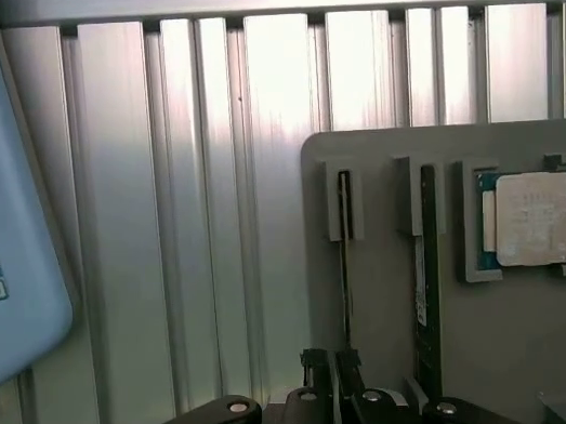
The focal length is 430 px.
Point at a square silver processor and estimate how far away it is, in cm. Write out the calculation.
Pixel: (540, 212)
Edges: (538, 172), (540, 264)
Apparent size = sqrt((540 - 538)^2 + (264 - 172)^2) = 92 px
Real size ≈ 4.3 cm
Distance from the camera = focal length * real size / apparent size = 430 * 4.3 / 92 = 20.1 cm
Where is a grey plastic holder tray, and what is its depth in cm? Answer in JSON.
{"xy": [530, 332], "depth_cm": 21.5}
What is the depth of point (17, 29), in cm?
20.2
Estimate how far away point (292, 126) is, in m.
0.210
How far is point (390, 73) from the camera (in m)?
0.211
